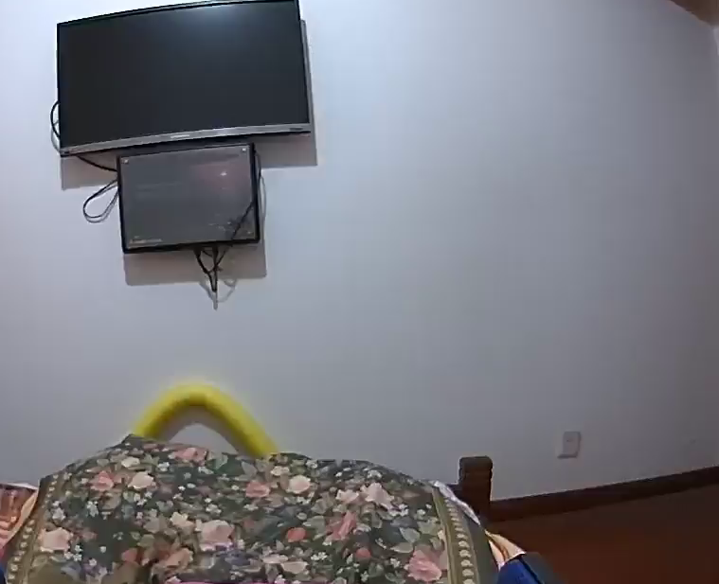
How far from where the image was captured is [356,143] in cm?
175.4

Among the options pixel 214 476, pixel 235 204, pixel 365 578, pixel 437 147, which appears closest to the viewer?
pixel 365 578

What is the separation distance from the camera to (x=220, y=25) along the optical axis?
62.70 inches

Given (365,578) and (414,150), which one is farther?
(414,150)

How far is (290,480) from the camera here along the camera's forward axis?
3.085ft

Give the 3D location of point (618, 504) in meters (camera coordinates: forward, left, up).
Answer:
(2.004, -1.031, -0.754)

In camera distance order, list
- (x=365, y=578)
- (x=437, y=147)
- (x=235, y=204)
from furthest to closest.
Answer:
(x=437, y=147) → (x=235, y=204) → (x=365, y=578)

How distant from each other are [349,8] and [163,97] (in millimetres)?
647

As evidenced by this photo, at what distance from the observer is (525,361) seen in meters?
1.90

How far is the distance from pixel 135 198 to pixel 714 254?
2096 mm

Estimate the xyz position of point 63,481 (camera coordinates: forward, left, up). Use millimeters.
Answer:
(907, 522, -329)

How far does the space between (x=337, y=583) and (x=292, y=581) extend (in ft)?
0.22

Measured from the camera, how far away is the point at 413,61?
1.77 m

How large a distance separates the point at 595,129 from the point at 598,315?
0.65 m

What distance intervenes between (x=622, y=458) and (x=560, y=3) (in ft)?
5.47

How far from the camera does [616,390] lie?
198.4 cm

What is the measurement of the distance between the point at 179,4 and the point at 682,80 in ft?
6.00

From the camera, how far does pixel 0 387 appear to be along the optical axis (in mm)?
1601

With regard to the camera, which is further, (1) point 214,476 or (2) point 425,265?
(2) point 425,265

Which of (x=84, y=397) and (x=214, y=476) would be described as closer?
(x=214, y=476)

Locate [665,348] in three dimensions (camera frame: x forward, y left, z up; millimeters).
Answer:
(2012, -1174, -161)

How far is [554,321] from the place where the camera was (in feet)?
6.27

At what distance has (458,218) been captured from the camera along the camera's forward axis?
5.983ft
